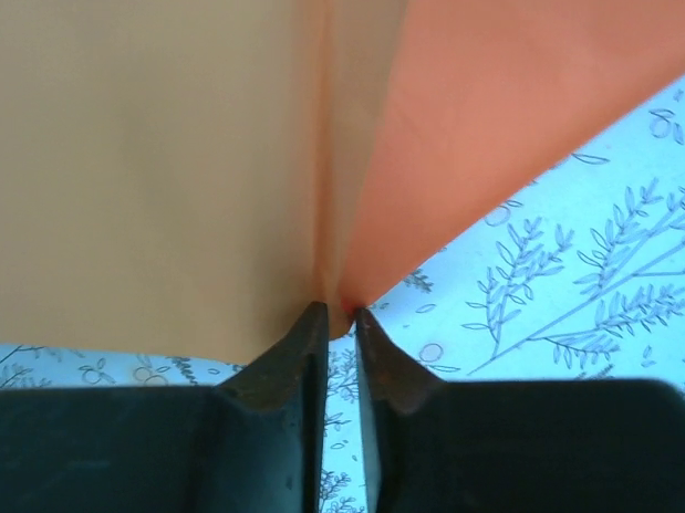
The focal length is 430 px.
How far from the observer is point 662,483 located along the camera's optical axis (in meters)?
0.03

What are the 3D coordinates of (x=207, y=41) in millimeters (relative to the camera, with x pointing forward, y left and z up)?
(123, 39, 62)

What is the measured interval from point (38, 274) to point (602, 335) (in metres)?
0.21

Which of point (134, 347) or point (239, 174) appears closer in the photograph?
point (239, 174)

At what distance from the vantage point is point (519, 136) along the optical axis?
13.4 cm

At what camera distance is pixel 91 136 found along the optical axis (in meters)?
0.13

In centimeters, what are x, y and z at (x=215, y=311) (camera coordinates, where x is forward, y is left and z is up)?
(15.4, 4.6, -2.0)

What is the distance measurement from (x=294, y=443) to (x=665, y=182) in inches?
5.89

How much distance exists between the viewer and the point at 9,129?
5.12 inches

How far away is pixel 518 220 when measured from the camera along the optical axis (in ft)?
0.48

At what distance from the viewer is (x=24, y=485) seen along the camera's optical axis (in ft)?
0.10

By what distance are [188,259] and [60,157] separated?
0.164 ft

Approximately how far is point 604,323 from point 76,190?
0.626 feet

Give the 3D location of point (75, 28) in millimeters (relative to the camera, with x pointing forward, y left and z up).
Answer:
(121, 76, 65)

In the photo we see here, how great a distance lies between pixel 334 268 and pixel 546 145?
78mm

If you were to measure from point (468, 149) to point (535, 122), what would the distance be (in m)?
0.02

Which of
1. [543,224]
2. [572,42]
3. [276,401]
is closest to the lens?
[276,401]

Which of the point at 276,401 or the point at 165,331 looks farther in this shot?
the point at 165,331

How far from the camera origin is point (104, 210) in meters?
0.14

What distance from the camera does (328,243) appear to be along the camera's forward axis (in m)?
0.15

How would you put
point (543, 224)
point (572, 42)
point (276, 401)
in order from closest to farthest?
point (276, 401)
point (572, 42)
point (543, 224)

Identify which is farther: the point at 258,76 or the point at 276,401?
the point at 258,76

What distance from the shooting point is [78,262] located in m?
0.15
